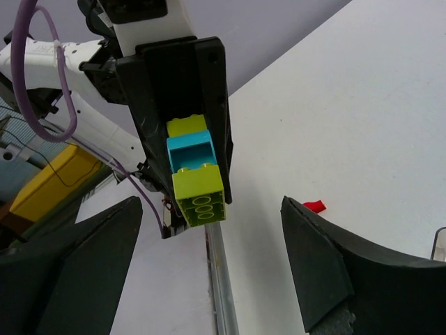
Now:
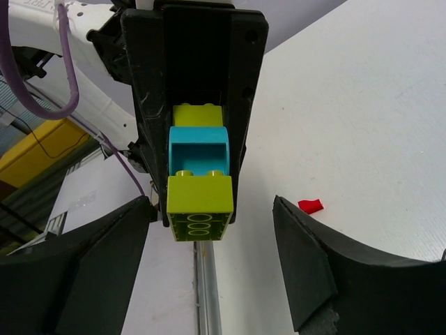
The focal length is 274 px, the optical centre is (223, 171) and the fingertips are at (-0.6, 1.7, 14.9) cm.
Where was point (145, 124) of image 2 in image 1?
[147, 141]
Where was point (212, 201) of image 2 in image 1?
[207, 184]
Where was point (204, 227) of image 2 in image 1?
[208, 209]
